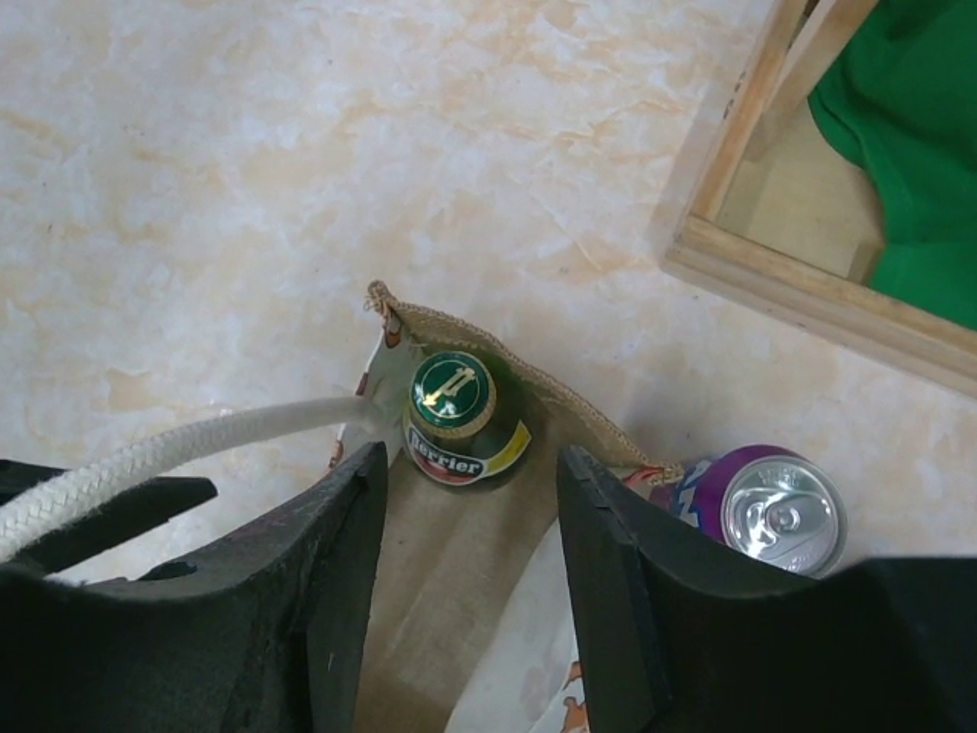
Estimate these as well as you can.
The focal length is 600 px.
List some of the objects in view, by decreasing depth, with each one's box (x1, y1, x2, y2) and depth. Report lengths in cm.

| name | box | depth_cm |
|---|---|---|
| wooden box | [664, 0, 977, 397] | 39.3 |
| green cloth | [809, 0, 977, 330] | 36.2 |
| purple soda can | [649, 444, 847, 577] | 25.3 |
| green bottle | [405, 351, 531, 490] | 19.9 |

